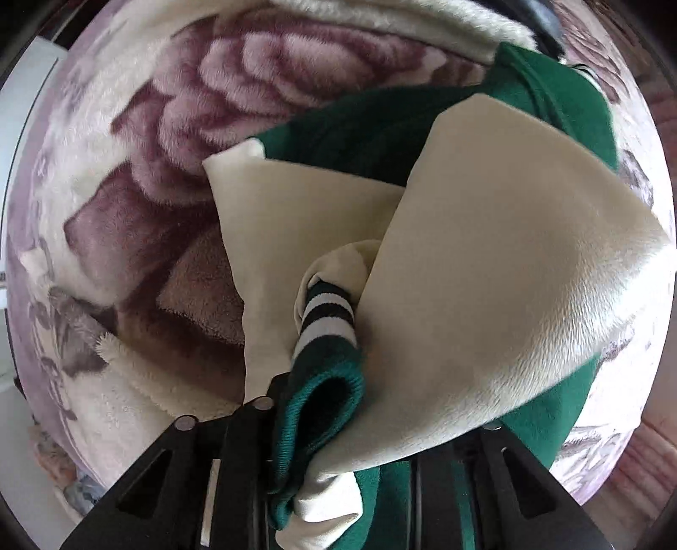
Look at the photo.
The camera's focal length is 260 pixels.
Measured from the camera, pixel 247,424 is 7.0 centimetres away.
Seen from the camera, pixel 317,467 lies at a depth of 7.0 centimetres.
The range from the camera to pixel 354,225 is 12.0 centimetres.
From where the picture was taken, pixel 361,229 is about 12.0 centimetres away.
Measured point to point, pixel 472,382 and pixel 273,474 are 6.3 centimetres apart.
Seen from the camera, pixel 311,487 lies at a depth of 6.8 centimetres.
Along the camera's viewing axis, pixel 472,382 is 6.1 centimetres out.
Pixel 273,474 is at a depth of 6.1 centimetres.
